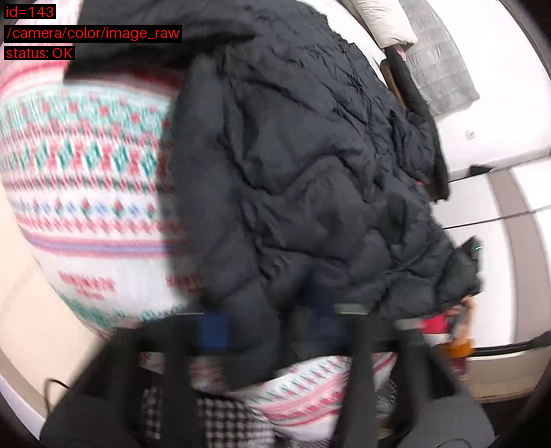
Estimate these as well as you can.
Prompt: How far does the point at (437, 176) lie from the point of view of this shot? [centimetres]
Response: 53.2 cm

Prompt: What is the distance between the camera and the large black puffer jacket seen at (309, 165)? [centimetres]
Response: 13.0 cm

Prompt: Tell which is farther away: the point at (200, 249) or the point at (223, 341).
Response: The point at (200, 249)

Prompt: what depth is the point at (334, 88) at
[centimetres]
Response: 19.8 cm

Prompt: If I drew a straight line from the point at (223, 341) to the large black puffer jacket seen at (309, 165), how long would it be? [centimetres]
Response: 11.0 cm

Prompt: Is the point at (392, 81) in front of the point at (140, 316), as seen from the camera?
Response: No

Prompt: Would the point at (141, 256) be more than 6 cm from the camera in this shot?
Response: Yes

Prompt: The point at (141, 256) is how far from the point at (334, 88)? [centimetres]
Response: 24.3 cm

